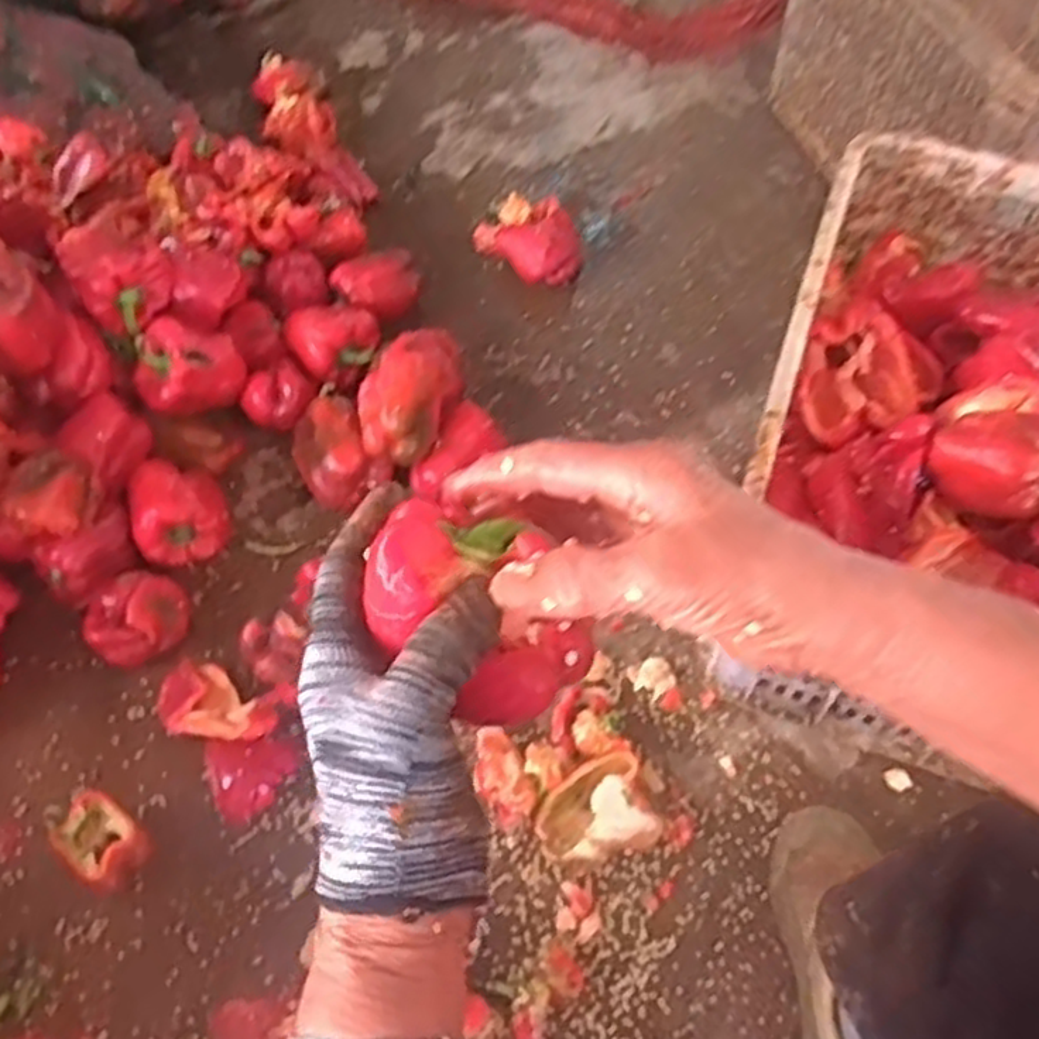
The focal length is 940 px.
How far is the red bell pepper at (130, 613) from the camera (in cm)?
93.1
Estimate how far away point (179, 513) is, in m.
0.95
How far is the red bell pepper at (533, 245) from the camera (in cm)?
123.5
